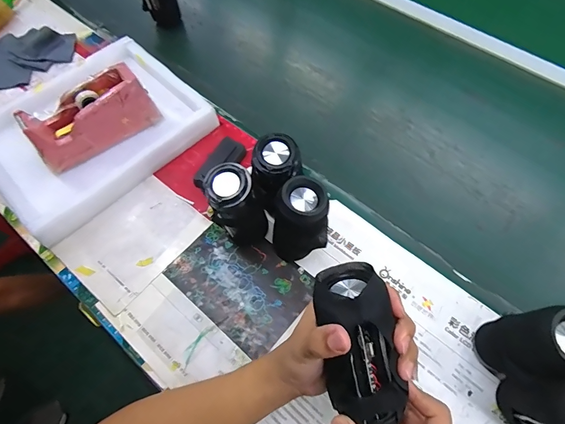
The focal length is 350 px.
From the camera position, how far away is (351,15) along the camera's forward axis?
115.0cm

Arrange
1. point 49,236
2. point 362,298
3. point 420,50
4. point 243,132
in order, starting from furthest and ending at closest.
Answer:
point 420,50
point 243,132
point 49,236
point 362,298

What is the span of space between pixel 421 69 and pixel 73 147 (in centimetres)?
105.5

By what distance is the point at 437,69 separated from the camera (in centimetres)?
111.3

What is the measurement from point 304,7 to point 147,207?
91.9 cm

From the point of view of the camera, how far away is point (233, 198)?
1.374 ft

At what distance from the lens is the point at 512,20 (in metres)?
1.077

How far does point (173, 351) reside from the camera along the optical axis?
18.63 inches

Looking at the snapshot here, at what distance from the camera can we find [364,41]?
3.944 ft

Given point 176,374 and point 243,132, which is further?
point 243,132

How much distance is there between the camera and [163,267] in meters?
0.534

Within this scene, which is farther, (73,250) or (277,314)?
(73,250)

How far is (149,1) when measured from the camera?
78.1 cm

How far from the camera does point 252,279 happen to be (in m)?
0.524

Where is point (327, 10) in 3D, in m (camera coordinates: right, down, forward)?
(0.148, -0.657, 1.148)

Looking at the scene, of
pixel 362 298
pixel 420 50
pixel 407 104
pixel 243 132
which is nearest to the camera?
pixel 362 298

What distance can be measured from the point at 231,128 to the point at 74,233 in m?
0.325

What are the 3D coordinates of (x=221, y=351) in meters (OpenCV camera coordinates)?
(-0.084, 0.193, 0.476)

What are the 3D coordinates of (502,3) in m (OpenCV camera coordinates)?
(0.670, -0.636, 1.064)

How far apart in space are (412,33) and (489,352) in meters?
1.016

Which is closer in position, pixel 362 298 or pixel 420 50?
pixel 362 298

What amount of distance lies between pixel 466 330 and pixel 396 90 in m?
1.018

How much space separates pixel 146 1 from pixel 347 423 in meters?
0.884
